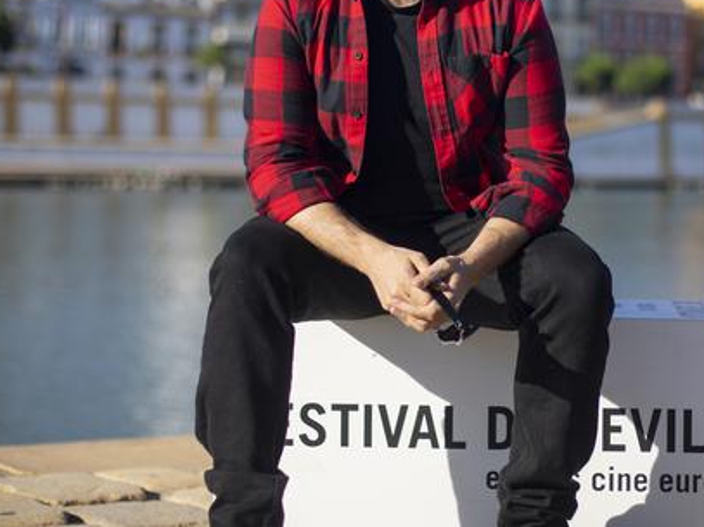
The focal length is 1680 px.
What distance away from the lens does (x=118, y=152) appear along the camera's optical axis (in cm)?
4608

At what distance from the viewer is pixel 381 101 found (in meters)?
2.52

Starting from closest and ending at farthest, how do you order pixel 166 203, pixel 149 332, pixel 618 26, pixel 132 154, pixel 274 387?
pixel 274 387 → pixel 149 332 → pixel 166 203 → pixel 132 154 → pixel 618 26

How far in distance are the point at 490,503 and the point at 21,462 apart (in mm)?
1317

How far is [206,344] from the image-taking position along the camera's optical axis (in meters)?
2.31

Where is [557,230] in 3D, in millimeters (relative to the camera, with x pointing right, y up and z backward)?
(301, 48, -2458)

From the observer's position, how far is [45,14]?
58.0 metres

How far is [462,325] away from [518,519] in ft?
0.94

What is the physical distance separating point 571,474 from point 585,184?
49.3m

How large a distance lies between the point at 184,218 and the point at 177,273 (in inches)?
481

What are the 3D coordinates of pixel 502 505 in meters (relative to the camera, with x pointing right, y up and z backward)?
(0.22, -0.35, -2.42)

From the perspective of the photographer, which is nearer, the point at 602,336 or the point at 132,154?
the point at 602,336

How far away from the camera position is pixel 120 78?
195 ft

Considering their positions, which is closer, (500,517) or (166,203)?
(500,517)

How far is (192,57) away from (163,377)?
5156cm

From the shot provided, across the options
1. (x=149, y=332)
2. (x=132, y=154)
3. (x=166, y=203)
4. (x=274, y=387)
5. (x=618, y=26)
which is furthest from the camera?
(x=618, y=26)

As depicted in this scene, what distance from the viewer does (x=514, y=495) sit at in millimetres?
2395

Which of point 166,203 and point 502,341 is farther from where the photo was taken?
point 166,203

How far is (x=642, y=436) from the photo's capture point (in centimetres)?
256

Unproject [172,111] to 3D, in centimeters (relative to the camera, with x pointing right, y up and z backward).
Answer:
(-531, 450, -5003)

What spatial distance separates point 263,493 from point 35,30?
5720 cm

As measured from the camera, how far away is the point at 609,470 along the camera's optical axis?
256 cm

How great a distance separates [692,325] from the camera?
2.50 m
